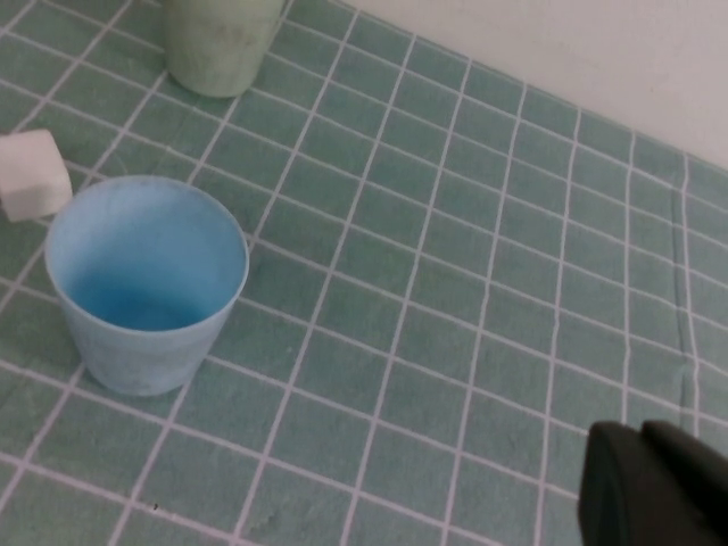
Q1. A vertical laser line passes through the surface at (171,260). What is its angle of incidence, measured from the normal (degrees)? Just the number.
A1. 81

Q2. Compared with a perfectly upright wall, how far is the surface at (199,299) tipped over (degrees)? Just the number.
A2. 5

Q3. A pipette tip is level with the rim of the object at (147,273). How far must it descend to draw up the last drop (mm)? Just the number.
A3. 87

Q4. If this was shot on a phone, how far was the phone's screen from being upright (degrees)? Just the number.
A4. 51

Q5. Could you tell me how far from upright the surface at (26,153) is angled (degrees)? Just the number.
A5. 85

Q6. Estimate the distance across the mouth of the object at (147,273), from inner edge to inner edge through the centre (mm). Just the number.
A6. 74

